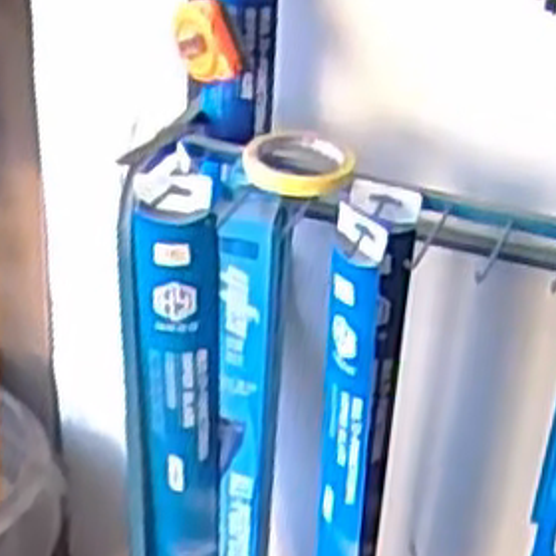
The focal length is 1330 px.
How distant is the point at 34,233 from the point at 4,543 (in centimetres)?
40.1

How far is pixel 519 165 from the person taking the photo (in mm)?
1259

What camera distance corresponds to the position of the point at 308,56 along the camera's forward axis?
1.30 m

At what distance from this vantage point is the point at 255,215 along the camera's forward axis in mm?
1133

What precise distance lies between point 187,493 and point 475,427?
0.36 meters

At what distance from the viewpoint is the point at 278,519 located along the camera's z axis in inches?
63.69

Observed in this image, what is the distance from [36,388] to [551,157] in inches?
31.80

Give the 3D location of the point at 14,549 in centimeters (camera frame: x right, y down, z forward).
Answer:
(-27.9, 29.0, 144.6)

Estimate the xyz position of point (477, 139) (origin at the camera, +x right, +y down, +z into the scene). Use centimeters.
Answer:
(19.2, -13.3, 127.7)

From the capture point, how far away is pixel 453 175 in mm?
1286

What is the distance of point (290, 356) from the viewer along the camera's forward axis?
1457 mm

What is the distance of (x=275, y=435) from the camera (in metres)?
1.53

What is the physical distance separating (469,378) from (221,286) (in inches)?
15.15

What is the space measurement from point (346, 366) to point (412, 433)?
0.37 metres

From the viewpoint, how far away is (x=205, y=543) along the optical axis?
1.33 meters

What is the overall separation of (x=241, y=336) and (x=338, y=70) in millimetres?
285

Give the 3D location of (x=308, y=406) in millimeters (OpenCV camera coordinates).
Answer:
(35, 145, 1510)

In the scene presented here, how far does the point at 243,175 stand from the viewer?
1.15 m
